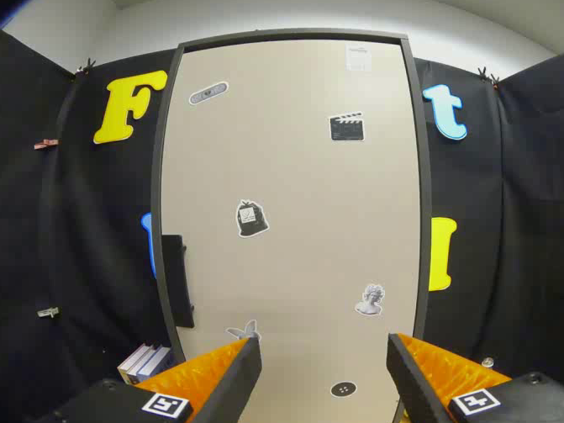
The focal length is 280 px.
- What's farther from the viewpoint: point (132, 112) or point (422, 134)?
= point (132, 112)
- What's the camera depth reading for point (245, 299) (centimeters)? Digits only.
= 35.3
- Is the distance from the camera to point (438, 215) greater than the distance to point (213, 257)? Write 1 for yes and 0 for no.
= 1
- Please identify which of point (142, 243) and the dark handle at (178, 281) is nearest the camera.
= dark handle at (178, 281)
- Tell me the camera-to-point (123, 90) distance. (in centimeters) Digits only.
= 82.4
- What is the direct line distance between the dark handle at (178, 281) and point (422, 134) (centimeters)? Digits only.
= 41.7
